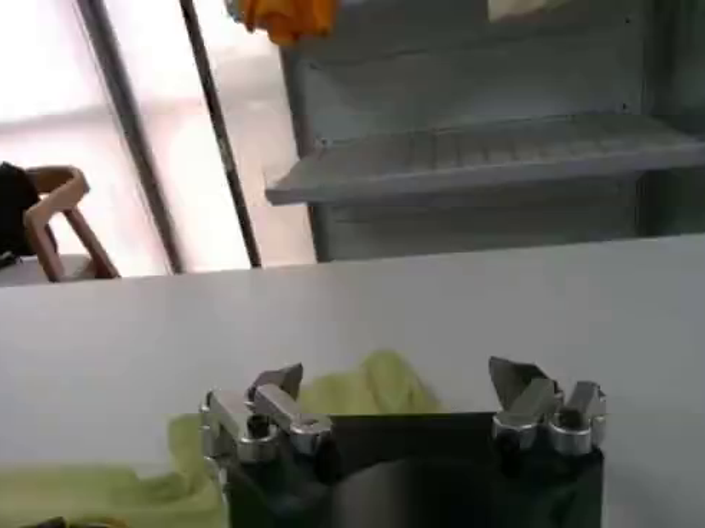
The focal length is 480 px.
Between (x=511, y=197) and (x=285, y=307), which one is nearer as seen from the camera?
(x=285, y=307)

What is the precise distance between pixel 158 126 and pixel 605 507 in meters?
1.816

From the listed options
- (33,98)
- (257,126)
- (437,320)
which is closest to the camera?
(437,320)

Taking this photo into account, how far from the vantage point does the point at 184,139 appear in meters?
1.720

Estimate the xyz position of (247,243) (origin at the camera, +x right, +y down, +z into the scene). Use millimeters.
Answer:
(-214, -42, 1002)

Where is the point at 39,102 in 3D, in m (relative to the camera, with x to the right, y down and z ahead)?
(-1.129, -0.583, 1.806)

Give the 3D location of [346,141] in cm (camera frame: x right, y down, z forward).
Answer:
(-1.3, -34.4, 134.9)

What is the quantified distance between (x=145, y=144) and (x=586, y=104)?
1462 millimetres

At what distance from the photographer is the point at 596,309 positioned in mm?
329

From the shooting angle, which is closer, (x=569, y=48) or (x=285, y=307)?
(x=285, y=307)

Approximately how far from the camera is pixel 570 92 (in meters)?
1.184

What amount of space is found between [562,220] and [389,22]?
69.4 cm

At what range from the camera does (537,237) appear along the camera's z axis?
1312mm

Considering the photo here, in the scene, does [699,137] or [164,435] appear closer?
[164,435]

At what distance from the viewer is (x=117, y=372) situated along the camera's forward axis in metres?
0.367

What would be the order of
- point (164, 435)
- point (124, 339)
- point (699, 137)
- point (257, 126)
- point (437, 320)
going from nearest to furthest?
point (164, 435), point (437, 320), point (124, 339), point (699, 137), point (257, 126)

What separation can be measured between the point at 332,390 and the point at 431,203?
1.099 metres

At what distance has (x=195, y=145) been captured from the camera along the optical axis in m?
1.717

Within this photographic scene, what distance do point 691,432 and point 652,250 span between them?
0.715 ft

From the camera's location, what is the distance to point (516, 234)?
1.323 m

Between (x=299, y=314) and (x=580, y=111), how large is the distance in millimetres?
1113

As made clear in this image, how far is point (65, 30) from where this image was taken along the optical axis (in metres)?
1.667

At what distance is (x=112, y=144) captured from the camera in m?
1.811
